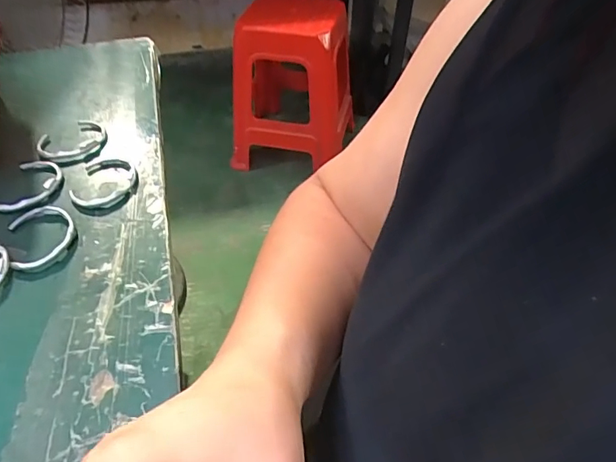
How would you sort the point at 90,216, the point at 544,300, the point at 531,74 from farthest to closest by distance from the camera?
the point at 90,216 → the point at 531,74 → the point at 544,300

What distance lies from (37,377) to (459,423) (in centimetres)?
27.3

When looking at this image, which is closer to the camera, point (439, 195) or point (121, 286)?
point (439, 195)

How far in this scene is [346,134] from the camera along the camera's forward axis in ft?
5.234

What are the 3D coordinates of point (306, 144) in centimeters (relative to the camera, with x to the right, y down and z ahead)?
(-0.6, -27.3, 146.3)

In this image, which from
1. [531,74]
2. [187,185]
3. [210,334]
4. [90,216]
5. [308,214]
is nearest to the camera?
[531,74]

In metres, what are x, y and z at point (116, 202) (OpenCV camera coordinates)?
(-0.170, -0.025, 0.410)

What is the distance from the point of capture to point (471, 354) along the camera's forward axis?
16.4 centimetres

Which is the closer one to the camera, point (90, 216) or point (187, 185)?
point (90, 216)

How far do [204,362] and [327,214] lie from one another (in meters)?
0.837

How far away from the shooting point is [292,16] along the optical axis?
51.72 inches

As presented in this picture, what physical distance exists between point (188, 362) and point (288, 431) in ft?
3.180

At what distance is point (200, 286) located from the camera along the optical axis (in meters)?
1.232

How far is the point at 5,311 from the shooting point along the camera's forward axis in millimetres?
339

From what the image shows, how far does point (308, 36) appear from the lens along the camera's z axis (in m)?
1.280

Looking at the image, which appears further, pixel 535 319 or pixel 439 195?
pixel 439 195

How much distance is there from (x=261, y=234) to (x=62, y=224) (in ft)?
3.222

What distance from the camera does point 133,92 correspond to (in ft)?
1.754

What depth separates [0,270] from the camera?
350mm

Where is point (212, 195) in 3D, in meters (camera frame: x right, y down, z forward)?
(-0.315, -0.117, 1.530)

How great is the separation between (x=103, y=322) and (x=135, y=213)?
0.361 feet

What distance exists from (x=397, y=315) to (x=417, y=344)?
17mm

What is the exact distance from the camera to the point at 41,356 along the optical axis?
1.026ft
